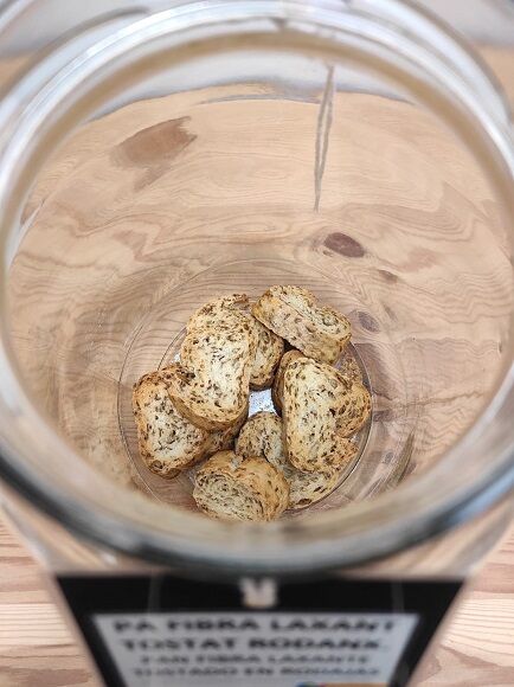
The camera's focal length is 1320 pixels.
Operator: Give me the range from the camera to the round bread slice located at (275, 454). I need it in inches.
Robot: That's 26 inches.
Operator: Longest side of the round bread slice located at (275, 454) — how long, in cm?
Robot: Around 6 centimetres long.
